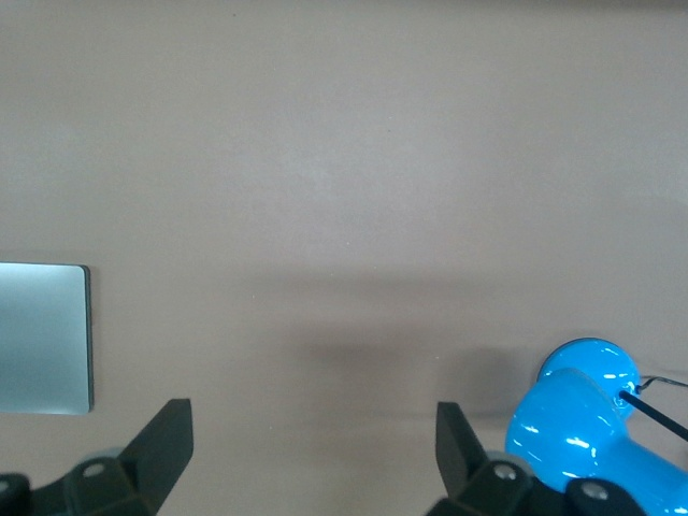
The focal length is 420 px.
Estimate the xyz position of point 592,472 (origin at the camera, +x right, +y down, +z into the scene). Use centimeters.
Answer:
(19.7, 17.1, 33.0)

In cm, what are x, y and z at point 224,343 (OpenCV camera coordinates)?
(-17.1, 11.7, 57.9)

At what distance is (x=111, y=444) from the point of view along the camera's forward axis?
23.47 inches

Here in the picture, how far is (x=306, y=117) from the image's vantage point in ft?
1.789

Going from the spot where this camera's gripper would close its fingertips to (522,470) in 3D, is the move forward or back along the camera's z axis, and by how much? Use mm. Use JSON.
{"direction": "back", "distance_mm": 60}

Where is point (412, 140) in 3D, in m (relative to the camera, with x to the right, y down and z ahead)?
(0.086, -0.157, 0.548)

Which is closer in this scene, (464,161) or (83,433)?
(464,161)

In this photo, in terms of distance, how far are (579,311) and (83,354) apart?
2.273ft

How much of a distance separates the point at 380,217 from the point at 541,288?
243 mm

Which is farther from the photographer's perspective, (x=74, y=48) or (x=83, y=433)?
(x=83, y=433)

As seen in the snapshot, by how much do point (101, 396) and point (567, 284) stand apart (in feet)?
2.206

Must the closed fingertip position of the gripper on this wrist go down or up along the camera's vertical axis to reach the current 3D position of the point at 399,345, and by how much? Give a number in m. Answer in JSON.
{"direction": "down", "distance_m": 0.060}

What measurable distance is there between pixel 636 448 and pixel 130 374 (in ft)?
1.950

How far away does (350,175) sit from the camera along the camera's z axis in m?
0.553

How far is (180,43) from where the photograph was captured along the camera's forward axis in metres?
0.536

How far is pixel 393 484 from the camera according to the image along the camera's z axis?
60.1cm

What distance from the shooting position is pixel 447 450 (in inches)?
5.22

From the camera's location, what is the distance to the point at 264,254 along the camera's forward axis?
56.5 centimetres

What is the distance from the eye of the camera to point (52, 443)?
0.596 m

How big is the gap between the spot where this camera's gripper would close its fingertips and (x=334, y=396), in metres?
0.443

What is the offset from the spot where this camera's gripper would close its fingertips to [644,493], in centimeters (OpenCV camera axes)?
(22.4, 10.8, 13.1)

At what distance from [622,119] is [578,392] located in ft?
1.266

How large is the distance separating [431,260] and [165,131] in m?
0.395

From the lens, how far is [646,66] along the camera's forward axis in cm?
53.7
